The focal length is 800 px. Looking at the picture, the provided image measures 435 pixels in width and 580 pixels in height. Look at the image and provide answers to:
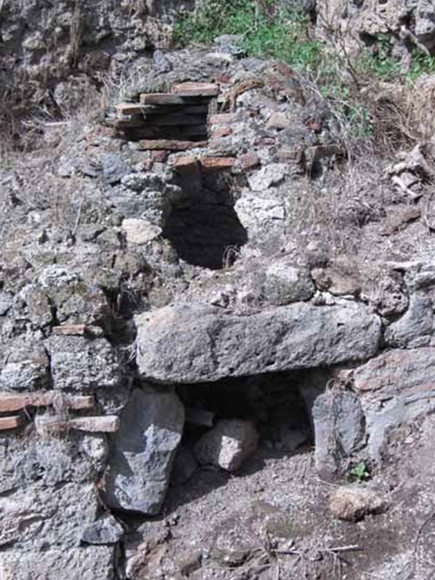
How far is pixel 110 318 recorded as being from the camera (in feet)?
9.78

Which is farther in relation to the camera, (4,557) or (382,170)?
(382,170)

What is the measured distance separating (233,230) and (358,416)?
152 centimetres

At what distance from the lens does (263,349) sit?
3.03m

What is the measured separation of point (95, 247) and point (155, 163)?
681 millimetres

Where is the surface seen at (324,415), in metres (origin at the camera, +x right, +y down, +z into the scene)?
(0.43, 0.51, 3.21)

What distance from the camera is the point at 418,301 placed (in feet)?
10.4

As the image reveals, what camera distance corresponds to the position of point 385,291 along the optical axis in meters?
3.11

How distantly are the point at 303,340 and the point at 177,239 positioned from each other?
5.00ft

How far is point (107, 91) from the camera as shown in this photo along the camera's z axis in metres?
4.64

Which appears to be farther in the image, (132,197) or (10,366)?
(132,197)

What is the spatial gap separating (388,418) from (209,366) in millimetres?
793

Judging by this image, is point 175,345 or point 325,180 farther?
point 325,180

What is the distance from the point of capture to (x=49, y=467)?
9.61 ft

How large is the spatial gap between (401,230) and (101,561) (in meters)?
1.83

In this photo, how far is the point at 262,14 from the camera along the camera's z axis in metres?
4.88

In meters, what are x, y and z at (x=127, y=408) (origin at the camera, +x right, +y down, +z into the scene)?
(-0.34, 0.45, 3.03)

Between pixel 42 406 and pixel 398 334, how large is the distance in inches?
55.4

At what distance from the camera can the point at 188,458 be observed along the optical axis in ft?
11.0

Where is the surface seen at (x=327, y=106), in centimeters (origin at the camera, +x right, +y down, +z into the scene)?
(54, -90, 390)

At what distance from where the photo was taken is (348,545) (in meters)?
2.93
